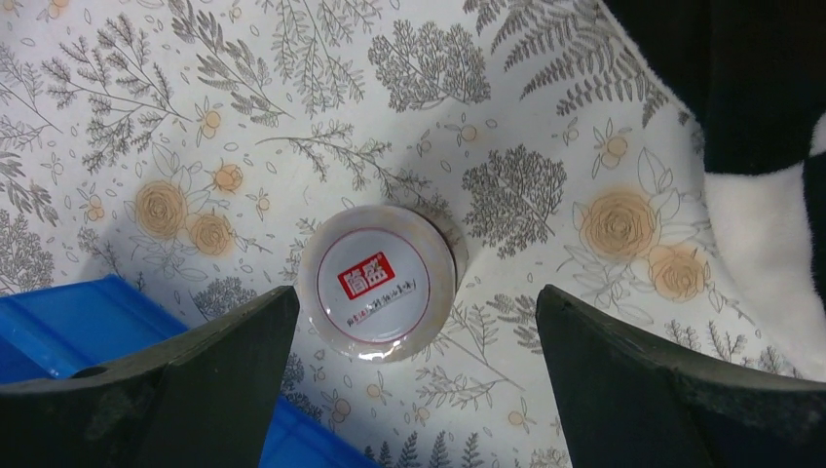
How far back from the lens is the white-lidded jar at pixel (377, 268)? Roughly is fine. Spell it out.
sixteen centimetres
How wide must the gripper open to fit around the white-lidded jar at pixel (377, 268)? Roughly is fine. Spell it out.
six centimetres
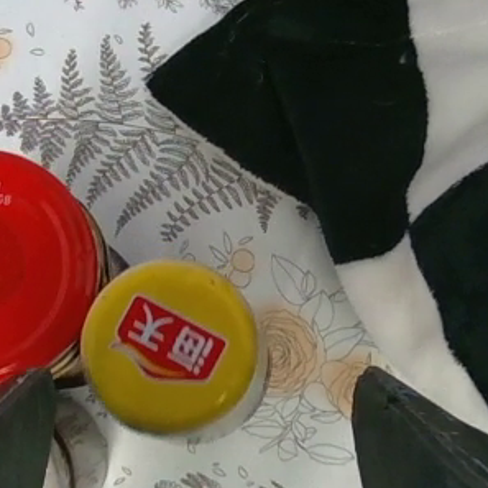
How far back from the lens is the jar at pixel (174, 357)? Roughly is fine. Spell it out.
thirteen centimetres
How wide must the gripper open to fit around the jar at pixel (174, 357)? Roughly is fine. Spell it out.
three centimetres
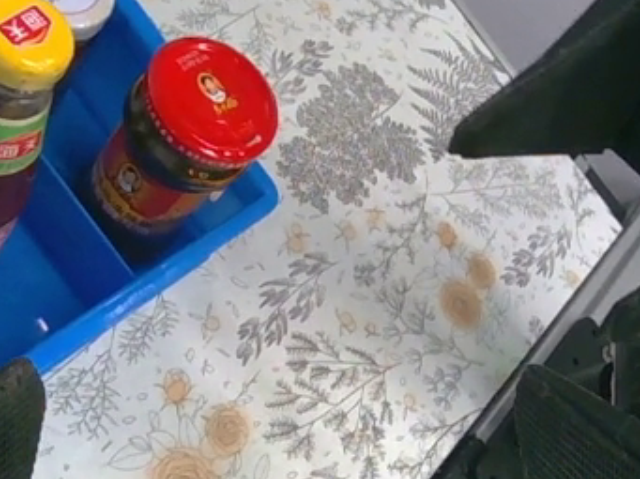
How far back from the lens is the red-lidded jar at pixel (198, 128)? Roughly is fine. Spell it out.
thirty-six centimetres
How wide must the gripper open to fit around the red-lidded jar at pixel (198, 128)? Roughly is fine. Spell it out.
six centimetres
